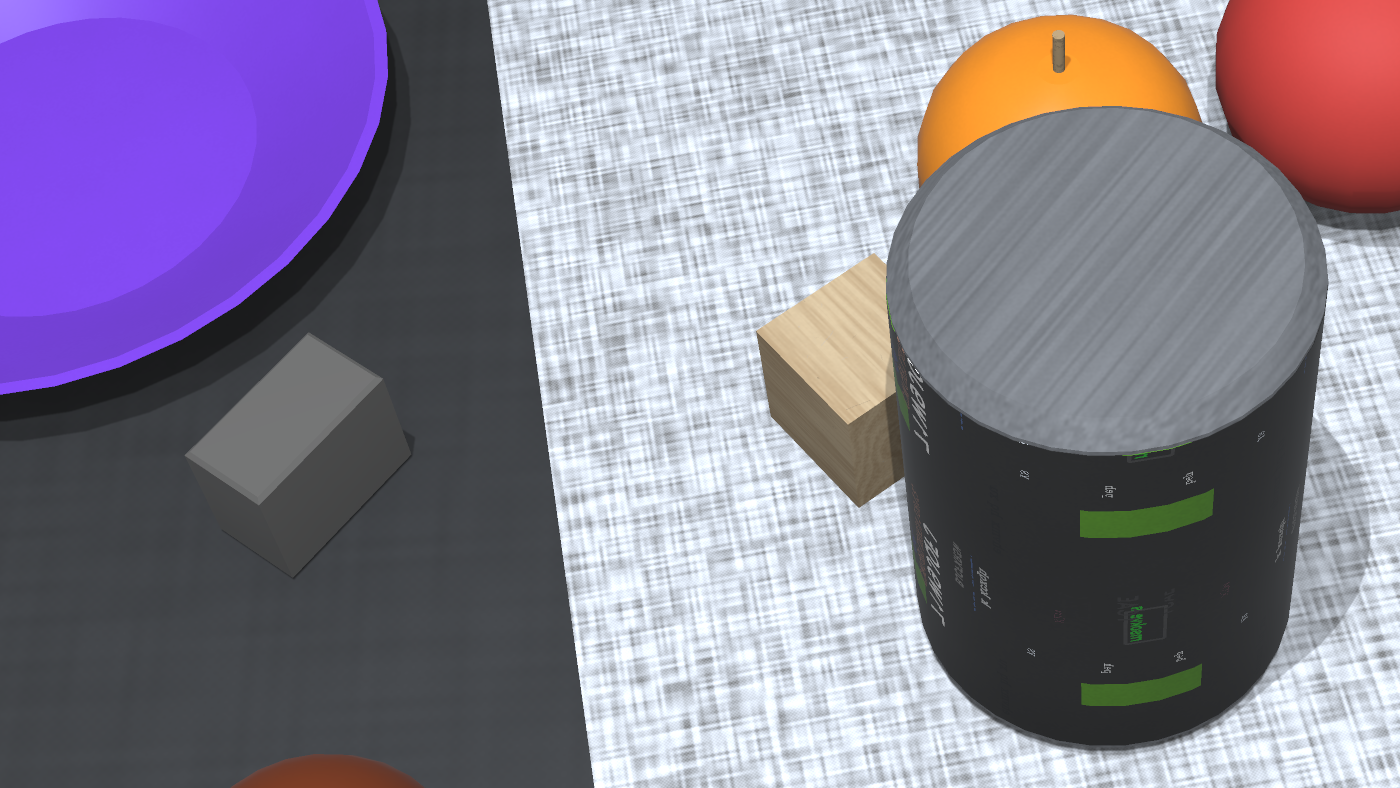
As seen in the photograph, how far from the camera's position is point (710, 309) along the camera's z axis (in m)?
0.59

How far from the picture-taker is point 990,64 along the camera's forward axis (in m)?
0.55

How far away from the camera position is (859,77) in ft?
2.04

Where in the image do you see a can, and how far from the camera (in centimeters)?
(1106, 417), 42.7 centimeters

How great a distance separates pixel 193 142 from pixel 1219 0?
0.803 ft

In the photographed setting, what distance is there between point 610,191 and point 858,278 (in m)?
0.09

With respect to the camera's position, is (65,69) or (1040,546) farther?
(65,69)

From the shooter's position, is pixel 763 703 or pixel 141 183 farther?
pixel 141 183

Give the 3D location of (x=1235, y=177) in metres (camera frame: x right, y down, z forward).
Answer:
(0.091, -0.037, 0.453)

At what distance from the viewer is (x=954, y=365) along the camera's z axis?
437 mm

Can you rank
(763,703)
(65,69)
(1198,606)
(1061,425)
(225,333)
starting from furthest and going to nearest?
(65,69), (225,333), (763,703), (1198,606), (1061,425)

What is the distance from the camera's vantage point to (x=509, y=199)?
2.017ft

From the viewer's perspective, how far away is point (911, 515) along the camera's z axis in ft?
1.63

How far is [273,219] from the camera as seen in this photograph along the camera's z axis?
1.976 ft

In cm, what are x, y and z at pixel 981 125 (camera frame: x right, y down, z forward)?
(5.8, -5.5, 54.3)

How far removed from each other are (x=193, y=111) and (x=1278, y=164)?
0.841ft

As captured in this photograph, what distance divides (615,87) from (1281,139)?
0.16 metres

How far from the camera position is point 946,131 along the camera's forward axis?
0.55 metres
